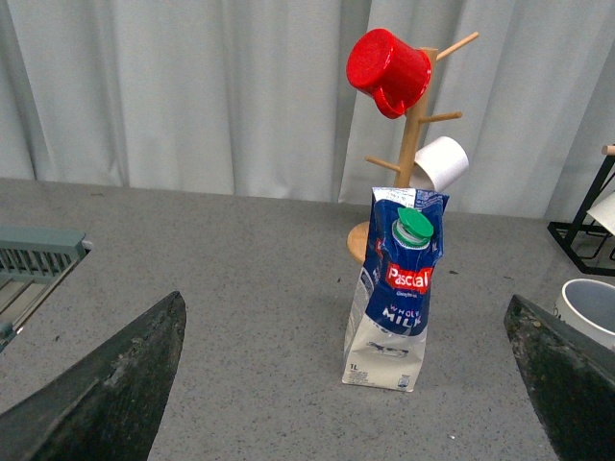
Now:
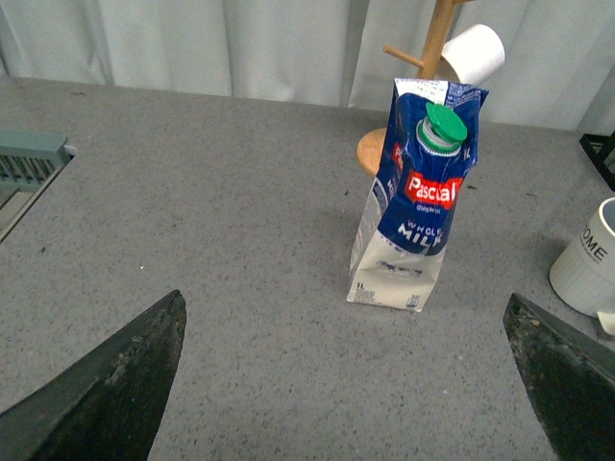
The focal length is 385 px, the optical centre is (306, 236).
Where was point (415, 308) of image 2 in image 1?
[406, 388]
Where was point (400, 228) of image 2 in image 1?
[384, 311]
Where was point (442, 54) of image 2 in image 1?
[415, 160]
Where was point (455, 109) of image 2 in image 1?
[423, 210]
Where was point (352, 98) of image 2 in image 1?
[341, 195]
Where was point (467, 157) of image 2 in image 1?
[435, 249]
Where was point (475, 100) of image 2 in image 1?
[438, 203]
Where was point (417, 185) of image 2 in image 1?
[395, 274]
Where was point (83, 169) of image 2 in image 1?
[97, 262]
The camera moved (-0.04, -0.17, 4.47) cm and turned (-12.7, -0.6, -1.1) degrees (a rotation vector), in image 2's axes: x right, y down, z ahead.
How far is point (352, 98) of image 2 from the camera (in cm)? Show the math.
In image 1: (341, 195)
Lens distortion: small
Without the rotation = (341, 195) rotated by (12.7, 0.6, 1.1) degrees = (349, 106)
Disparity in y = 106 - 98 = 8 px, too small to triangulate
Estimated depth ≈ 63.0 cm
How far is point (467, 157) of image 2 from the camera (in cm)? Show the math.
In image 1: (435, 249)
Lens distortion: small
Without the rotation = (435, 249) rotated by (12.7, 0.6, 1.1) degrees = (442, 165)
Disparity in x = 442 - 467 = -25 px
Pixels from centre = 442 - 306 = 136 px
Depth = (focal length * move right - pixels from centre * move ahead) / disparity = (385 * (-0.04) - 136 * 4.47) / (-25) = (-15.4 - 607.92) / (-25) = -623.32 / (-25) = 24.9 cm
